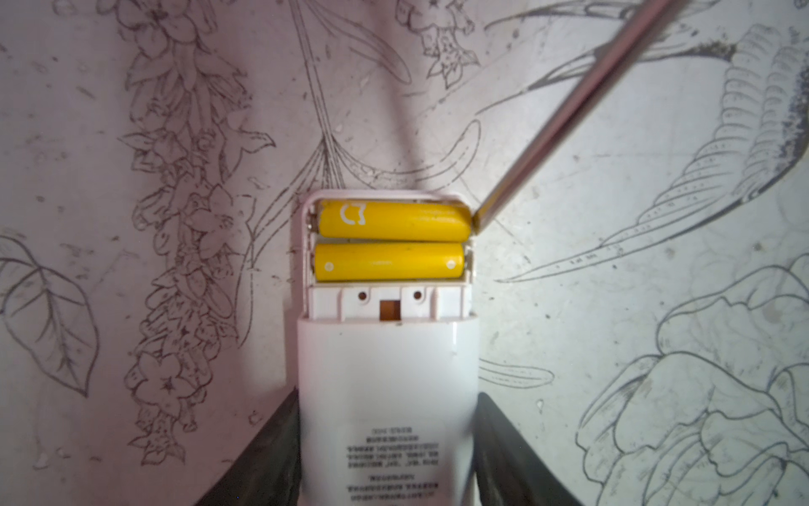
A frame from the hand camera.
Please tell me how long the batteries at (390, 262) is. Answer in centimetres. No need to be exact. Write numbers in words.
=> Four centimetres
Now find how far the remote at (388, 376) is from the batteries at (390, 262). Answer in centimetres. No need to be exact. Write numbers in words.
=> Three centimetres
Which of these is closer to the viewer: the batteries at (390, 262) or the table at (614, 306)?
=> The batteries
